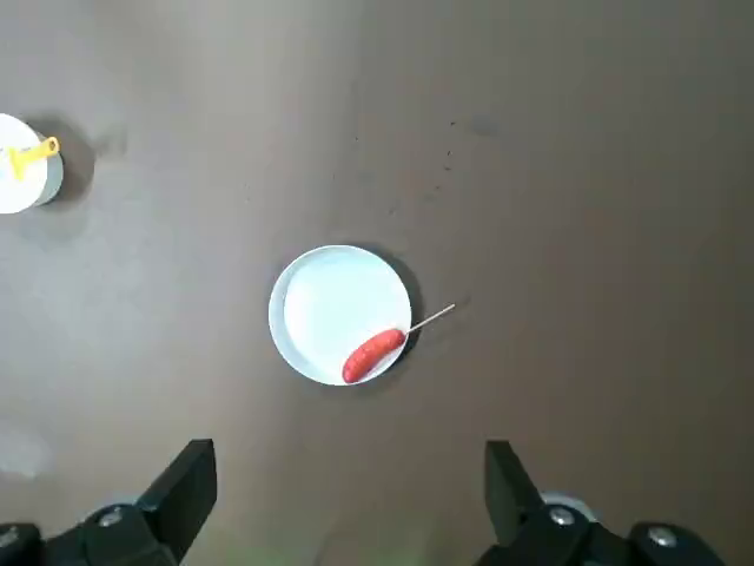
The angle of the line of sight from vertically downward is 7 degrees.
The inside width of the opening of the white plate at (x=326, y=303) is 17.1 centimeters.
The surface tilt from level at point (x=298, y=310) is 2 degrees.
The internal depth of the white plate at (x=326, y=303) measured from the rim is 1.4 centimeters.
